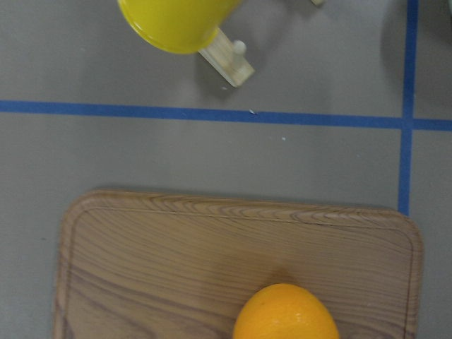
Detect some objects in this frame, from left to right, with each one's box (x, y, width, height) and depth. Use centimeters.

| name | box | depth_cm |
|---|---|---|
| brown wooden tray | [54, 191, 368, 148] | 26.5 |
| yellow cup | [118, 0, 124, 54] | 20.0 |
| orange fruit | [233, 284, 107, 55] | 22.5 |

